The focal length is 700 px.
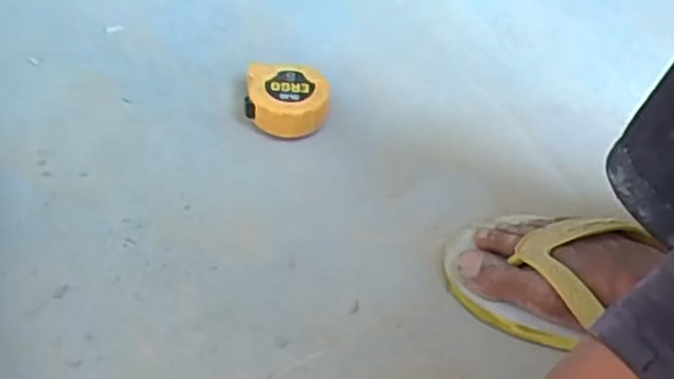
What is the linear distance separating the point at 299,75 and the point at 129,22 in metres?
0.186

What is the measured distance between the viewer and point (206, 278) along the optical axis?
48.7cm

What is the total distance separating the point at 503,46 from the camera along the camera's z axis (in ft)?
2.142

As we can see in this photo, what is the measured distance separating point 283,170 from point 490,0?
12.06 inches

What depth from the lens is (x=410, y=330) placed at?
1.527ft

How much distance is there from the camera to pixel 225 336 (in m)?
0.459

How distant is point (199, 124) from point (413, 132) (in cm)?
17.8

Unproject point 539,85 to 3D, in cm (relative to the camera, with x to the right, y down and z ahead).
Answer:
(18.4, -9.4, 63.3)

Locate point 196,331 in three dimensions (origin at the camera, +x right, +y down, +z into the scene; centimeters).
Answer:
(-9.3, 9.4, 46.0)

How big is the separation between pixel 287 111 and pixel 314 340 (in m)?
0.183

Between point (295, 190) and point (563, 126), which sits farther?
point (563, 126)

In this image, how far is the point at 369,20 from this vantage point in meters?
0.661

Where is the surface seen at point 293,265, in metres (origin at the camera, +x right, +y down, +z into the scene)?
(-0.031, 0.054, 0.498)

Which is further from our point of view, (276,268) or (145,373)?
(276,268)

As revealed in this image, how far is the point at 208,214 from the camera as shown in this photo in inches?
20.46

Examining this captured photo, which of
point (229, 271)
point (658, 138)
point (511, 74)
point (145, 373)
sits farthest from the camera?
point (511, 74)

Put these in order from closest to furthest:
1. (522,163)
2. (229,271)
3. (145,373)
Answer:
(145,373) < (229,271) < (522,163)

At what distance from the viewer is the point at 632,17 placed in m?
0.708

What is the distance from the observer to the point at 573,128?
602 mm

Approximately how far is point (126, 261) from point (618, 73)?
466 millimetres

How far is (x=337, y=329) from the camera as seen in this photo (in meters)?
0.466

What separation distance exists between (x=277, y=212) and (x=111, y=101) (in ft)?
0.588
